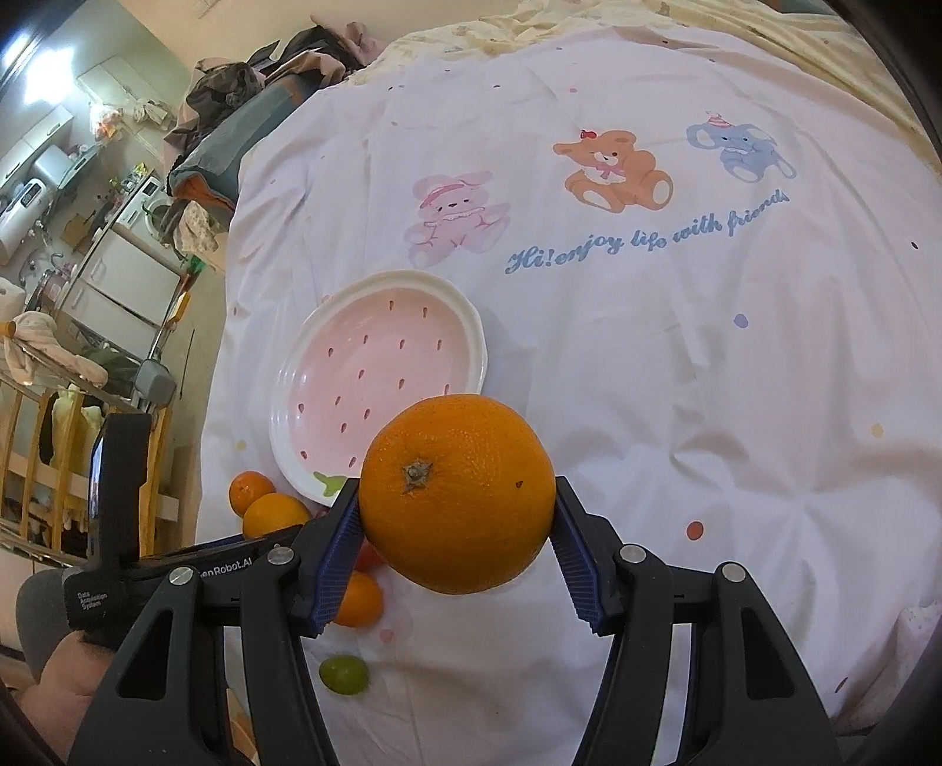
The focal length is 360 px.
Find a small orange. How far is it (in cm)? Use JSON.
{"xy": [456, 479], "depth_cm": 9.2}
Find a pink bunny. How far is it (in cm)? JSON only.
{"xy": [456, 216], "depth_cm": 32.9}
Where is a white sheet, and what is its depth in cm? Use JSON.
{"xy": [747, 379], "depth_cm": 17.0}
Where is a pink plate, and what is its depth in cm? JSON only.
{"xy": [397, 339], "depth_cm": 30.5}
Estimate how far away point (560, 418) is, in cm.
21.6
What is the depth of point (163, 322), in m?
1.869
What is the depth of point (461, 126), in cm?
39.8
